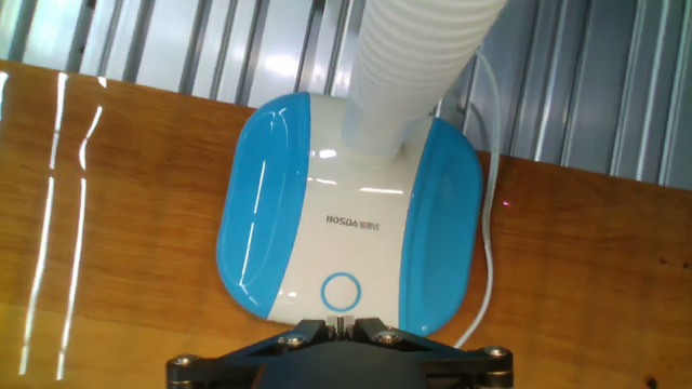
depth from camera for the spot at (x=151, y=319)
313 millimetres
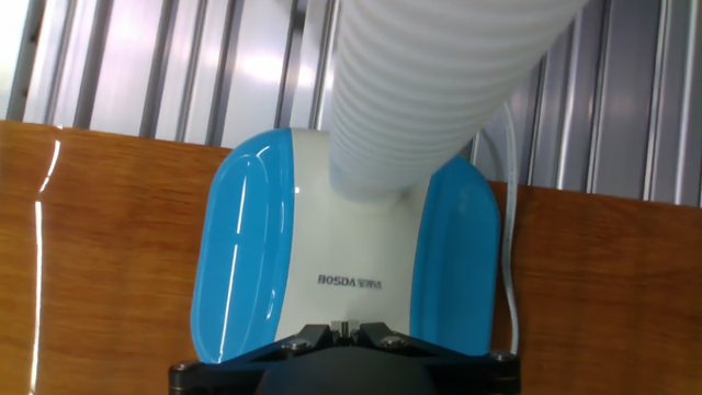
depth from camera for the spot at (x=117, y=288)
283 millimetres
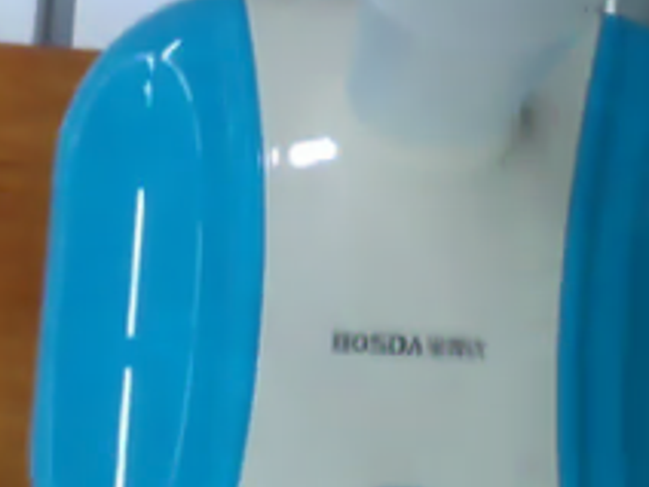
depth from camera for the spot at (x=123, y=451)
304 millimetres
